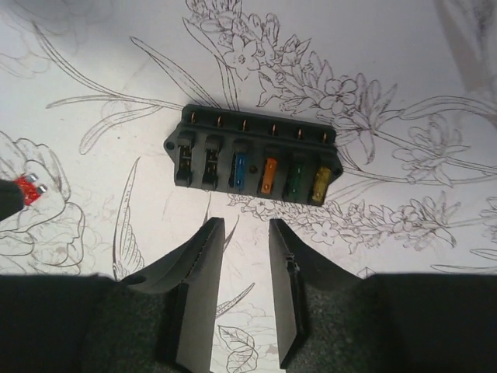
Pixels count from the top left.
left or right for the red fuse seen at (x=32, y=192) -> Left.
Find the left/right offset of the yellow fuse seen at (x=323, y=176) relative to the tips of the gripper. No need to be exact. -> 5 centimeters right.
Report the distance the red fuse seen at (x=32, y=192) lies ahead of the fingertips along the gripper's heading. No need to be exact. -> 5 centimeters.
